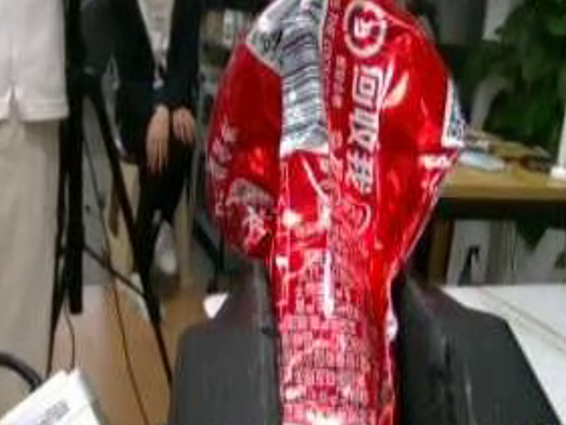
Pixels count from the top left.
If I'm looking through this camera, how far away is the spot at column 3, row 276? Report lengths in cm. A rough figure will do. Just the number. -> 124
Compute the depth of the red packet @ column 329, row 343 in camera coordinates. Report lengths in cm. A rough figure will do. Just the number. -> 11
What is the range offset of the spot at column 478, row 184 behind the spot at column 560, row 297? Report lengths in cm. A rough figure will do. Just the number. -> 73
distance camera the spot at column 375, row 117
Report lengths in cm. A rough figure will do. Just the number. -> 12
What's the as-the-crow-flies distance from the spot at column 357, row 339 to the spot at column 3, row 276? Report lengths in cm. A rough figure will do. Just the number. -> 126
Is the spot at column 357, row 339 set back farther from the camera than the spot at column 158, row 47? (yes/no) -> No
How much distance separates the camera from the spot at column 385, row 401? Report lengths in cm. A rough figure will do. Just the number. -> 10
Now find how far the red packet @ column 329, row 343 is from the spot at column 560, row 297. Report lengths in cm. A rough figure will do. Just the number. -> 92
